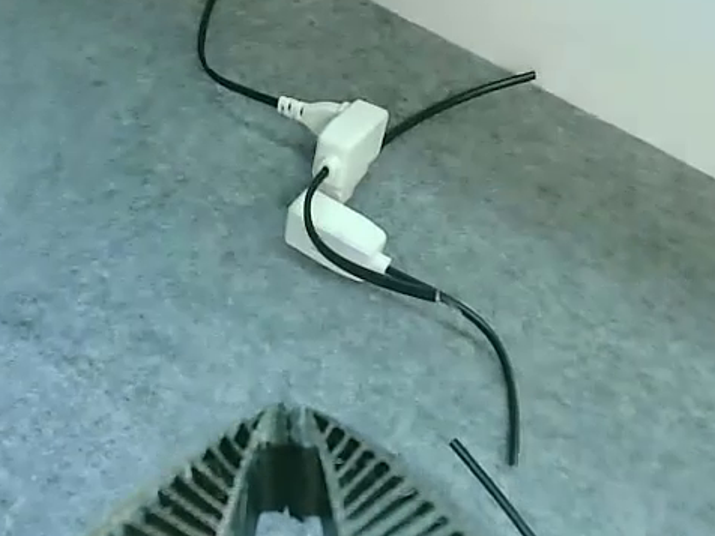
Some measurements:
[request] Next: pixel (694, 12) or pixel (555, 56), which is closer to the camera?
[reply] Pixel (694, 12)
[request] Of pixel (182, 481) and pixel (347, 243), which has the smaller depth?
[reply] Pixel (182, 481)
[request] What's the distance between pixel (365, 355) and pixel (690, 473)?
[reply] 16.7 centimetres
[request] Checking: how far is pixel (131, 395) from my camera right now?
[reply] 31.2 centimetres
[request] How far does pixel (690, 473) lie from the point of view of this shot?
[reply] 33.2 centimetres
